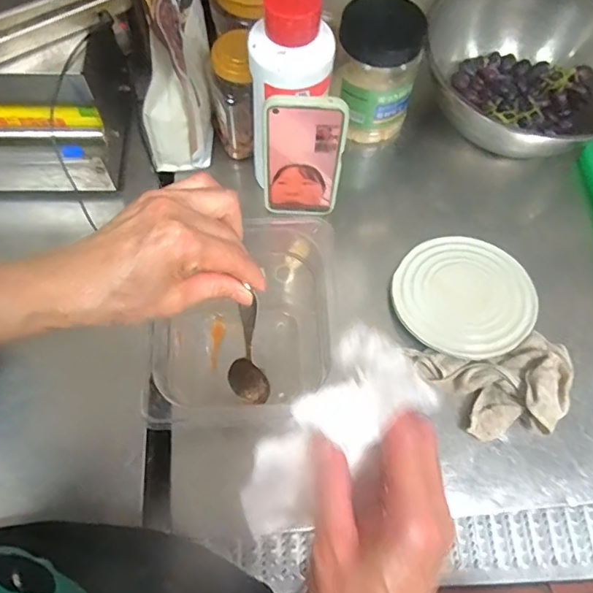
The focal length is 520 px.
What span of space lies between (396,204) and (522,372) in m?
0.308

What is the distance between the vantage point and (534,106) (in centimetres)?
62.9

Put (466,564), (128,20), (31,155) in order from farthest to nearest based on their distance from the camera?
(466,564) > (128,20) > (31,155)

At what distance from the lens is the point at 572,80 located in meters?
0.652

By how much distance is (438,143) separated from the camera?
2.216 ft

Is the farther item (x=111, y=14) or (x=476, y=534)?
(x=476, y=534)

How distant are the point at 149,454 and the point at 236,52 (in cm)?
41.8

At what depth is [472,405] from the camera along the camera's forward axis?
1.701ft

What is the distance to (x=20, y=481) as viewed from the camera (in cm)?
49.4

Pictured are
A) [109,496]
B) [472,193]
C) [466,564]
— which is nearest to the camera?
[109,496]

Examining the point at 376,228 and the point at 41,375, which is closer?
the point at 41,375

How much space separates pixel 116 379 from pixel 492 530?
104.1cm

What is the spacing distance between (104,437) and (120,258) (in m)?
0.309

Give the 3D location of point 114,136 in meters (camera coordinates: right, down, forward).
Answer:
(-0.211, -0.185, 0.598)

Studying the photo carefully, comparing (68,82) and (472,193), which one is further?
(472,193)

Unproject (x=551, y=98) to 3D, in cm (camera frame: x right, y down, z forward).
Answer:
(32.2, -25.1, 65.8)

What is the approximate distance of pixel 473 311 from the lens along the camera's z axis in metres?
0.548

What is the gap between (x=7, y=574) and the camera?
0.223m

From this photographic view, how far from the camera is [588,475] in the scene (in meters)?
0.503

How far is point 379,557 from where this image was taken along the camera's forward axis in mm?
230

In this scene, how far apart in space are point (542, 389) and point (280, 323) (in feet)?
0.862

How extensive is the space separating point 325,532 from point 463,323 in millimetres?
352

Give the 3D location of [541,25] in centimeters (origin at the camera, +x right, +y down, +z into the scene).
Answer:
(31.2, -34.6, 66.2)
